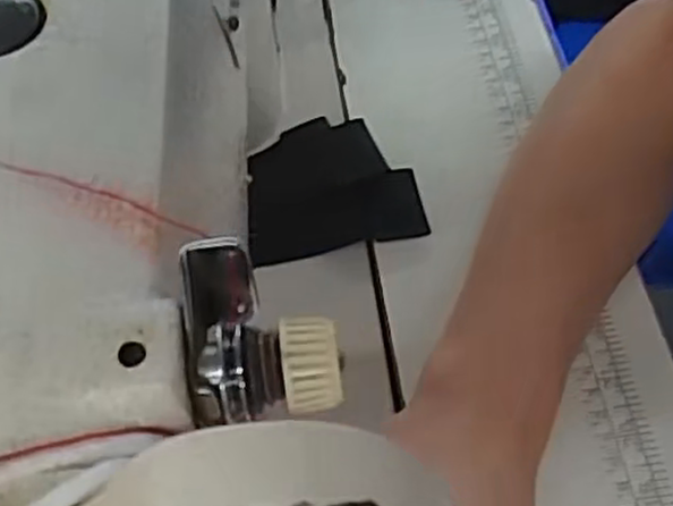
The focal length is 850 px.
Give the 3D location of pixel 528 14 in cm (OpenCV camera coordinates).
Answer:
(10.6, -13.2, 48.0)

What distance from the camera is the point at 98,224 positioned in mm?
131

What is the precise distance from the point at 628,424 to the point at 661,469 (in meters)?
0.02

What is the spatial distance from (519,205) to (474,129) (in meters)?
0.09

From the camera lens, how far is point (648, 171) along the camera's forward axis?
36.4 centimetres

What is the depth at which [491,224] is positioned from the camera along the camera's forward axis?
0.35 meters

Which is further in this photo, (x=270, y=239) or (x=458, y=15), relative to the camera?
(x=458, y=15)

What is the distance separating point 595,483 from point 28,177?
10.32 inches

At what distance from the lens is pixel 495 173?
409 mm

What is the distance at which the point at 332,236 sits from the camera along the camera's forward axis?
387 mm

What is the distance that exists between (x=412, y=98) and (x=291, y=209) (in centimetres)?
9.7

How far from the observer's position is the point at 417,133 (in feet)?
1.40

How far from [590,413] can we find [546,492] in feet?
0.13

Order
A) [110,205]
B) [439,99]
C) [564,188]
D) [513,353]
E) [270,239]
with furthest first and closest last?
[439,99], [270,239], [564,188], [513,353], [110,205]

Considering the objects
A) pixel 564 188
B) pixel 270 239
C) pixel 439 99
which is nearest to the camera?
pixel 564 188

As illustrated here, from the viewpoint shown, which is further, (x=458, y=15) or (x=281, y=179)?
(x=458, y=15)

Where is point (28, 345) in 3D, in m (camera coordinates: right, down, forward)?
(-0.043, 0.013, 0.118)

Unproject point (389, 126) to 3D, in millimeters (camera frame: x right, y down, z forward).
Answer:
(26, -63, 427)

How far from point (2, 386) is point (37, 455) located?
0.01 meters

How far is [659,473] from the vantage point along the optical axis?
0.33 m

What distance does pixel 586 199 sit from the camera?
0.35 meters

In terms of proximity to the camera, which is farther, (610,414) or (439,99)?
(439,99)

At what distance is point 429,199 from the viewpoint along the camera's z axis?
1.308 ft
